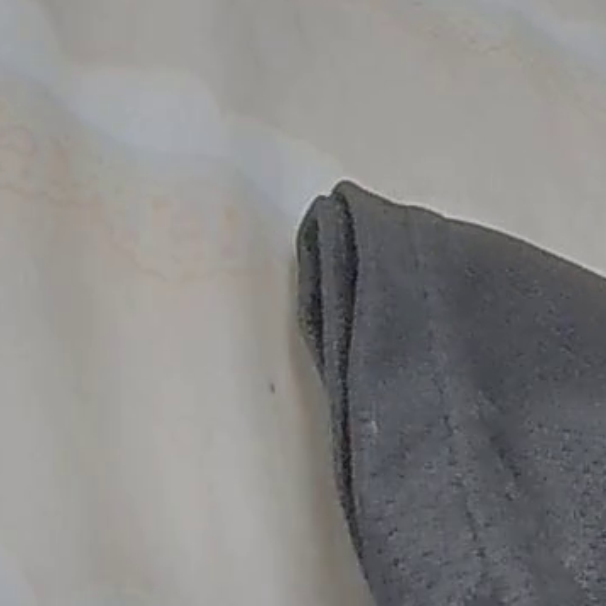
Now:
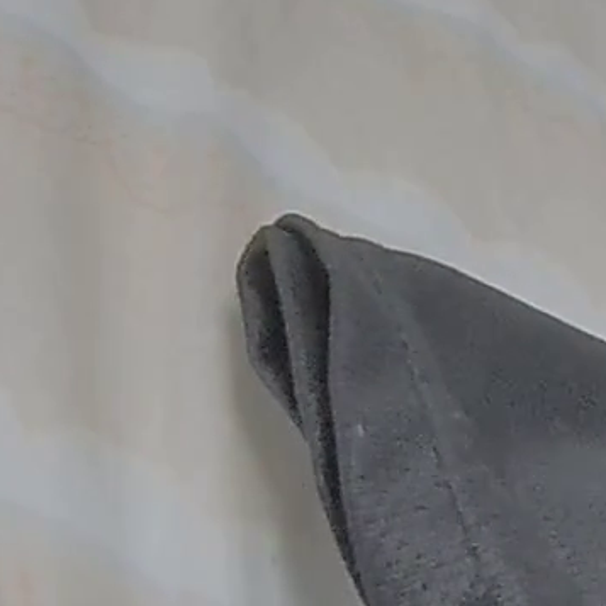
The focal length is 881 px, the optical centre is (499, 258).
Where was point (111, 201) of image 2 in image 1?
[107, 276]
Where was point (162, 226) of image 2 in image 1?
[172, 302]
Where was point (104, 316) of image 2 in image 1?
[114, 429]
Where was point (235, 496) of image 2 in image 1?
out of view
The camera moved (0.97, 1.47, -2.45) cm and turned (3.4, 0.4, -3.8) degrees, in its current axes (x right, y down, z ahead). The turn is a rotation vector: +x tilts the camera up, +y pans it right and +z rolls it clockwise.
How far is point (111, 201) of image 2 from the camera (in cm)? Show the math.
Same point in image 1: (107, 276)
Lens distortion: too large to triangulate
Depth by eye: about 13.5 cm
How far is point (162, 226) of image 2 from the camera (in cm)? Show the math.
Same point in image 1: (172, 302)
Lens distortion: too large to triangulate
Depth by eye: about 13.7 cm
